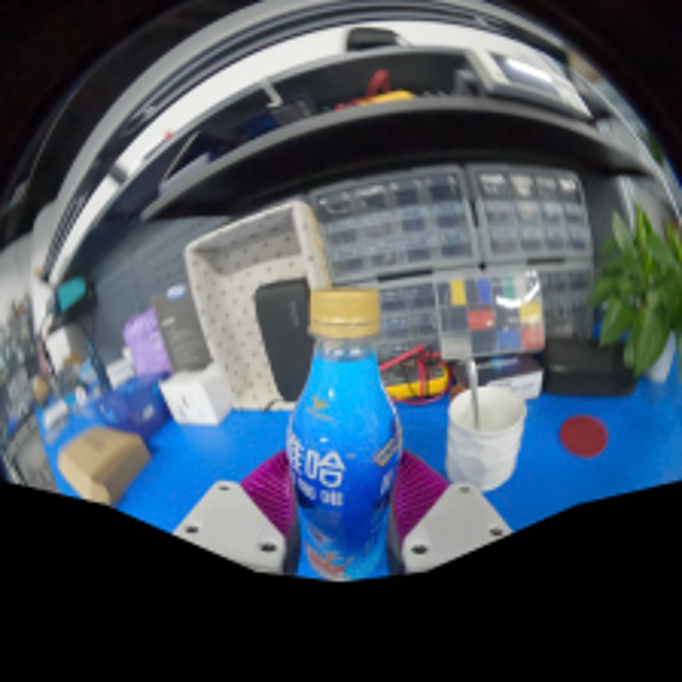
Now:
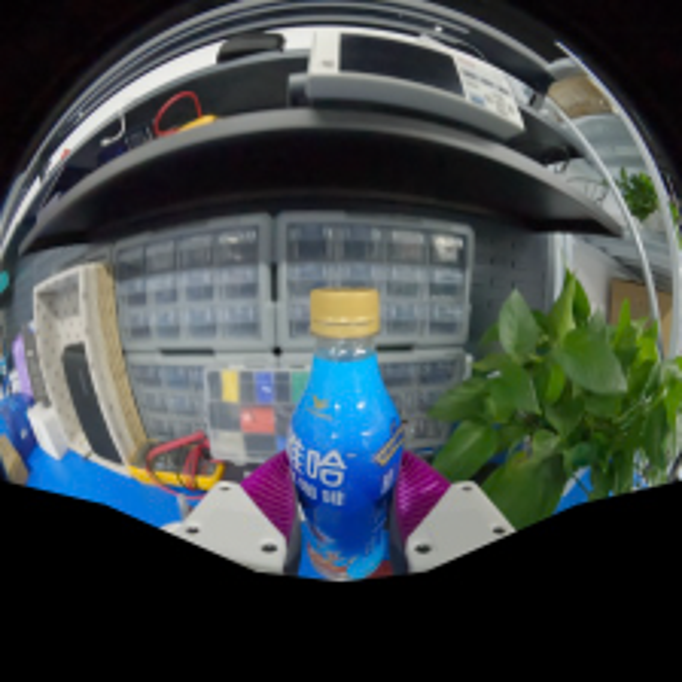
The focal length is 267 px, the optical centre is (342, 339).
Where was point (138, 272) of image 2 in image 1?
[343, 213]
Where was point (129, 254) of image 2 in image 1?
[331, 198]
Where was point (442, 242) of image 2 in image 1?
[565, 184]
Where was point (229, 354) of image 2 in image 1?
[446, 271]
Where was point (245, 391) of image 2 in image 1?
[470, 295]
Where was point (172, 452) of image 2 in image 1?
[392, 369]
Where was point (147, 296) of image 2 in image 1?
[357, 233]
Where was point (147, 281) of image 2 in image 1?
[358, 219]
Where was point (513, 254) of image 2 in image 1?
[597, 196]
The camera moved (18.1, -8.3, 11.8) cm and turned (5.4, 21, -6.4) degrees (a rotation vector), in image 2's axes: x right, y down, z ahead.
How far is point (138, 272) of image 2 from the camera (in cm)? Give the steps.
In image 1: (343, 213)
Lens distortion: too large to triangulate
Estimated depth ~ 30.3 cm
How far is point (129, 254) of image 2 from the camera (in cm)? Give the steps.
In image 1: (331, 198)
Lens distortion: too large to triangulate
Estimated depth ~ 29.1 cm
